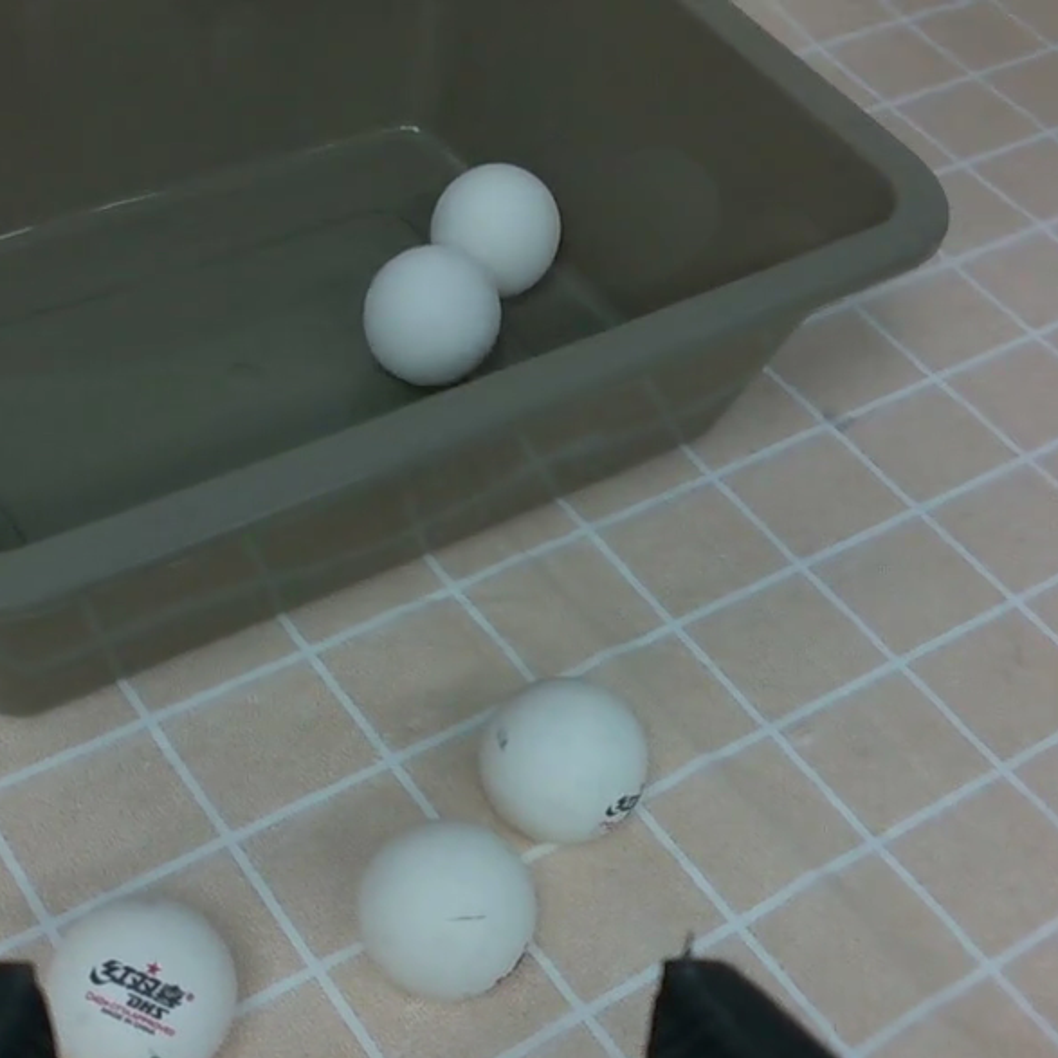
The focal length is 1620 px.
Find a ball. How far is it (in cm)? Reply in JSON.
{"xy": [446, 880], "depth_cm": 34.0}
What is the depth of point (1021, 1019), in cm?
38.0
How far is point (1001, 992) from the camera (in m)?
0.385
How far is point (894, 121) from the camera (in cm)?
64.1
